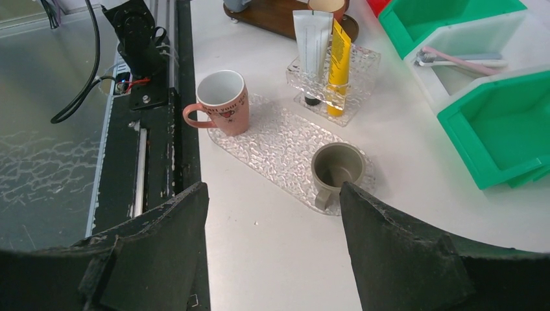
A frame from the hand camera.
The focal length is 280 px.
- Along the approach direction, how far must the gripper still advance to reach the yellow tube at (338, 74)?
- 236 millimeters or so.
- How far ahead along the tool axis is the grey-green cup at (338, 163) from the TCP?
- I'd say 149 millimeters.
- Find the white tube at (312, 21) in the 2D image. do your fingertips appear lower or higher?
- In the 2D image, the fingertips appear lower than the white tube at (312, 21).
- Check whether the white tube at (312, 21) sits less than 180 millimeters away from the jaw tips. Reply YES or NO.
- NO.
